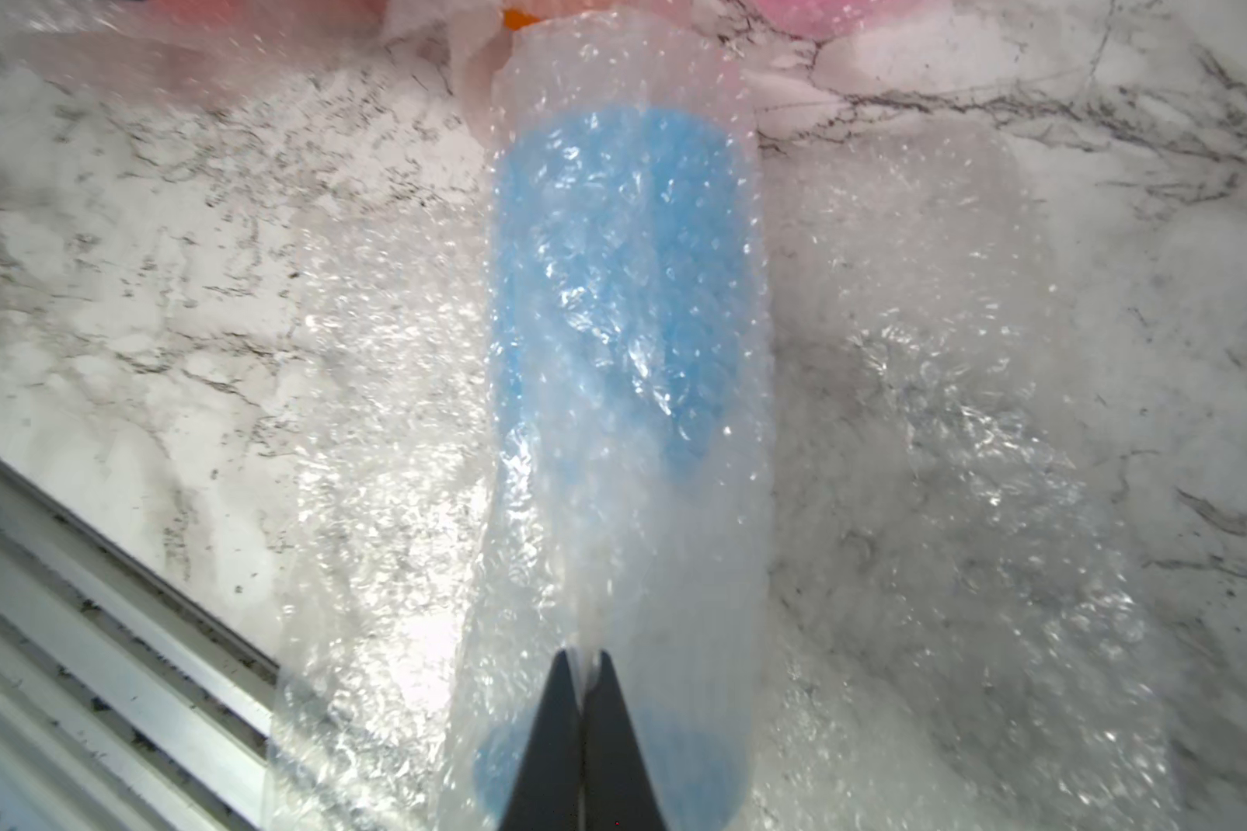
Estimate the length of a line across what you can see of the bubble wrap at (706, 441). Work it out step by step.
Actual span ≈ 31.0 cm
Endpoints: (307, 440), (1080, 443)
Span in the image = √((1080 − 307)² + (443 − 440)²) = 773 px
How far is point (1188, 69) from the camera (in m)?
0.205
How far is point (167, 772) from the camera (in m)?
0.223
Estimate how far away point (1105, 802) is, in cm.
17.2
